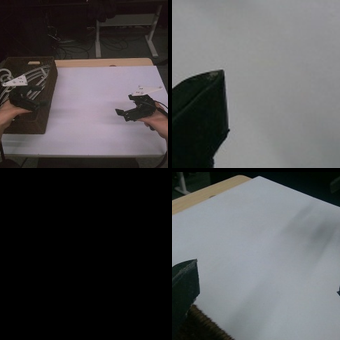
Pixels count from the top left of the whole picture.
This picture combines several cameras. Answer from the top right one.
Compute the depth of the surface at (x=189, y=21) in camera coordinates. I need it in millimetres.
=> 318 mm
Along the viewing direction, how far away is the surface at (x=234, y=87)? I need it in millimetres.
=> 261 mm
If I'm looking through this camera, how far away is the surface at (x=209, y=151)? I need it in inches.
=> 3.4 in
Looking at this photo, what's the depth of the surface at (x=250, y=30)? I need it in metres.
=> 0.292 m
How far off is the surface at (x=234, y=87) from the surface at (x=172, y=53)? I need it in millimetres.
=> 79 mm
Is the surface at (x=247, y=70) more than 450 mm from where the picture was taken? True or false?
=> false
